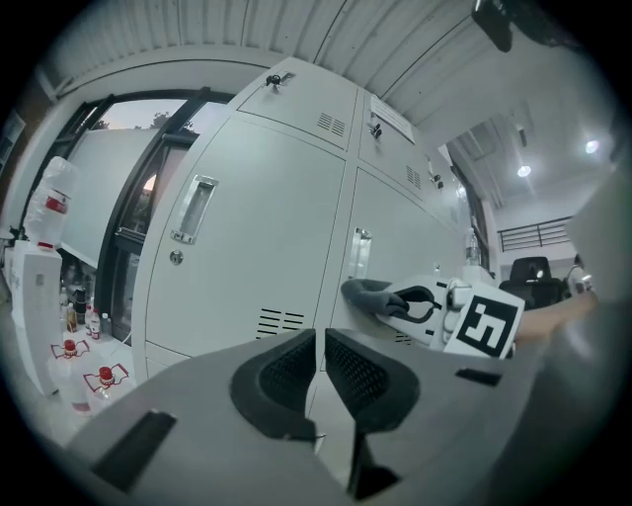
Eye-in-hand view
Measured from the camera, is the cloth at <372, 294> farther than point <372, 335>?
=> no
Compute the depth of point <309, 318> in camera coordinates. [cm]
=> Point <309, 318> has a depth from the camera of 22.6 cm.
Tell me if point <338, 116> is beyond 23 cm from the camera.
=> yes
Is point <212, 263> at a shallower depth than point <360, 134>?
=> yes
